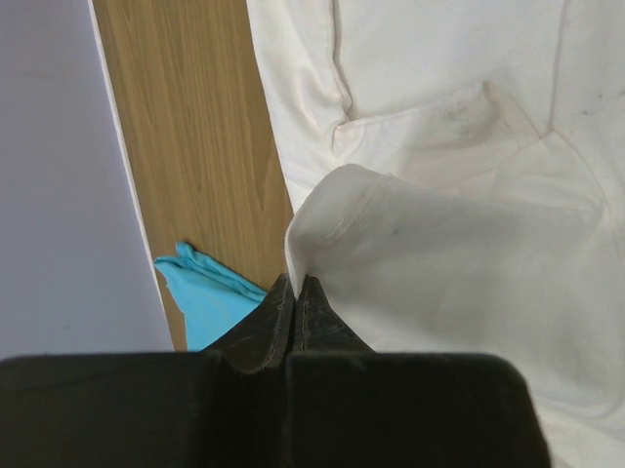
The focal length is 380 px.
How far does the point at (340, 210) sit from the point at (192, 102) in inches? 9.3 inches
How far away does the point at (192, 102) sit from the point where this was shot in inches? 13.7 inches
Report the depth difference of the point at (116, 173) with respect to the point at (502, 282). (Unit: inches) 10.0 inches
